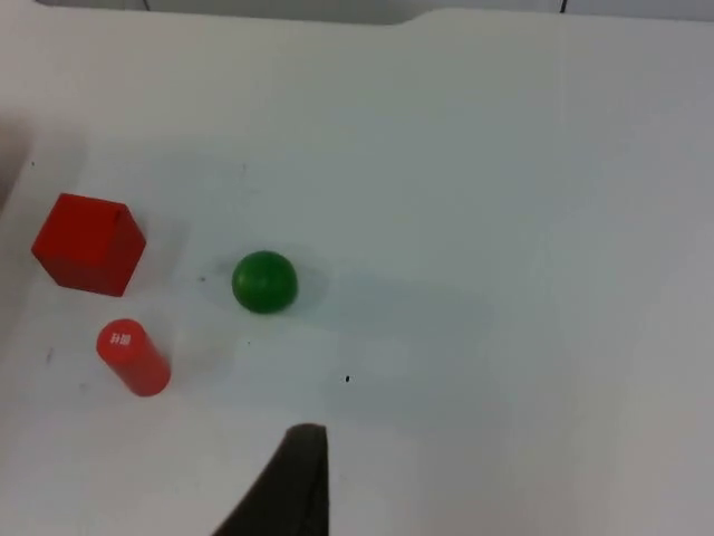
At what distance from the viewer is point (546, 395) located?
441 mm

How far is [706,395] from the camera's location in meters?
0.44

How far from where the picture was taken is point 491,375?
0.45 metres

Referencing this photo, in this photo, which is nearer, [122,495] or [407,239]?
[122,495]

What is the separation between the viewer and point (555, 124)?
1.833ft

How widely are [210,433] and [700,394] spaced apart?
12.35 inches

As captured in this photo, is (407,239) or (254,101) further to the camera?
(254,101)

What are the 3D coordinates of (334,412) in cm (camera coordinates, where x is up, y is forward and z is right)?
(-8.1, 43.9, -1.4)

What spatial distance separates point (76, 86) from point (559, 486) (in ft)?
1.65

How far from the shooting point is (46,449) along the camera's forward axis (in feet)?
1.42

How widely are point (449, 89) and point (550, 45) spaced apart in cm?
10.6

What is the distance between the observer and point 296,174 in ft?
1.77

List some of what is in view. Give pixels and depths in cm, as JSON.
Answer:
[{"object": "green ball", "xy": [264, 283], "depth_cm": 44.7}, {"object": "red cylinder", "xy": [134, 356], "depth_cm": 39.9}, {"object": "red cube", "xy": [88, 243], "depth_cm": 45.0}]

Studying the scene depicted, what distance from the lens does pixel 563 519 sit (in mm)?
402

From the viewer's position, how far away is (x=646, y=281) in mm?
482

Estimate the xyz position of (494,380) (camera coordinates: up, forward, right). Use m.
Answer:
(-0.061, 0.448, 0.091)

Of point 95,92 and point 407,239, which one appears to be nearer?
point 407,239

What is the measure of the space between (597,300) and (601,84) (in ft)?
0.70
